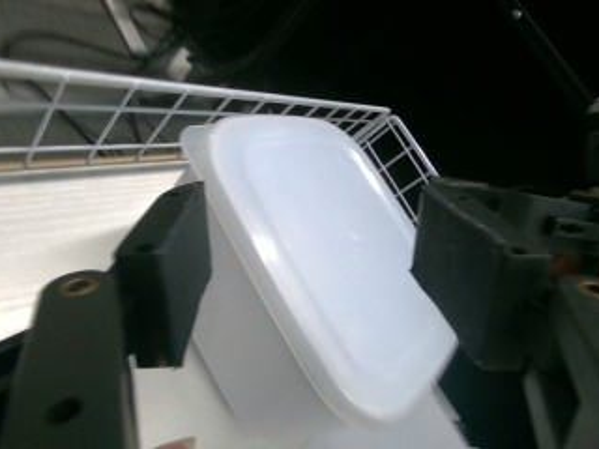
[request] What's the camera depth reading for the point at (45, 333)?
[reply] 6.1 cm
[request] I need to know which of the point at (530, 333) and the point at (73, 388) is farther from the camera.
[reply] The point at (530, 333)
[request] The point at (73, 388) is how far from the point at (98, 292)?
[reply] 2.2 cm
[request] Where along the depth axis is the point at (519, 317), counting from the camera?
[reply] 8.2 cm
